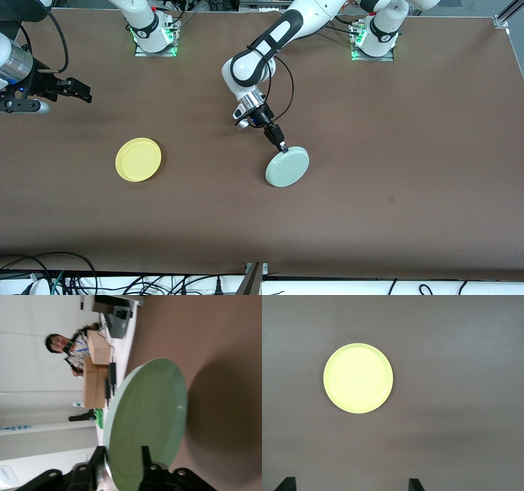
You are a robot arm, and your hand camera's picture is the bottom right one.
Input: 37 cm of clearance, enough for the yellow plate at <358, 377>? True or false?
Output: true
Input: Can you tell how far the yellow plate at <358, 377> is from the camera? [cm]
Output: 52.2 cm
